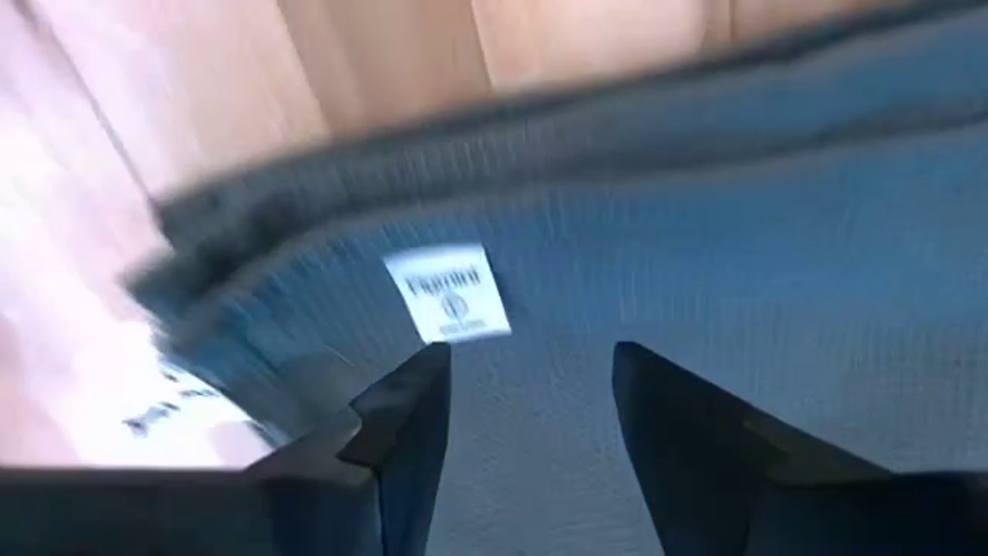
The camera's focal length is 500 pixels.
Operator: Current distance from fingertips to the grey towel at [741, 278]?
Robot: Close to 65 millimeters.
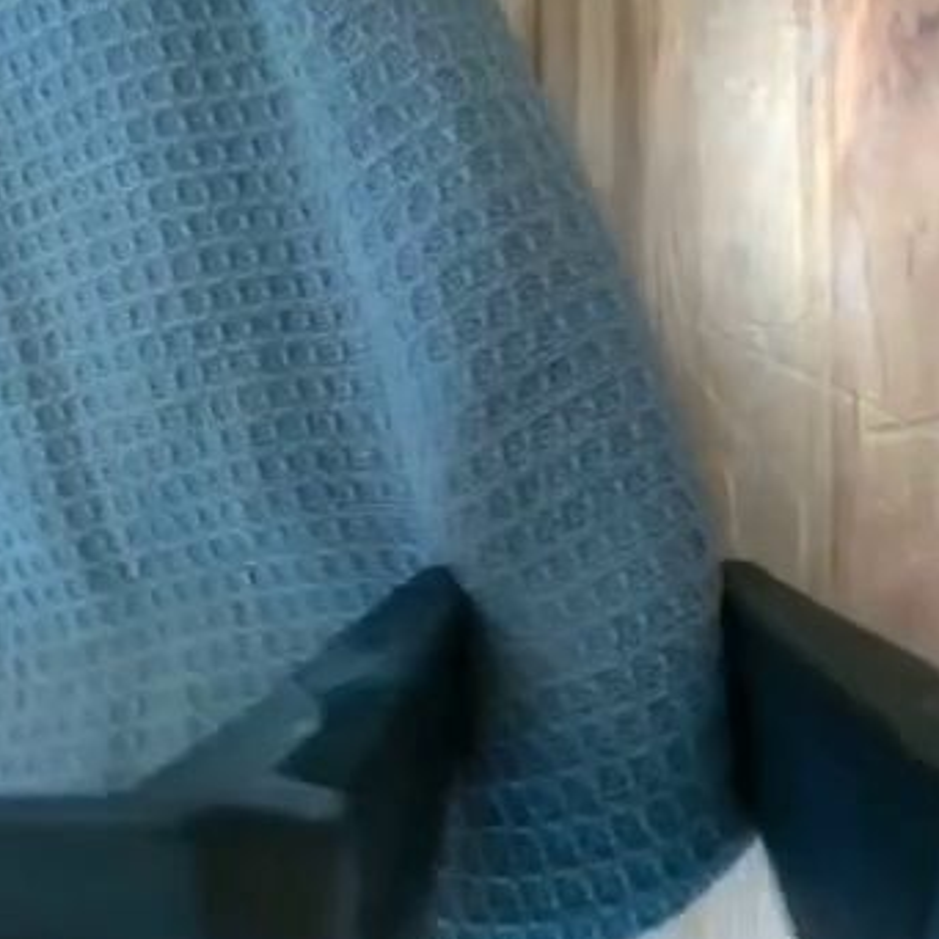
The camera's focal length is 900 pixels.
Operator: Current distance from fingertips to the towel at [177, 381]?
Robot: Close to 66 millimeters.
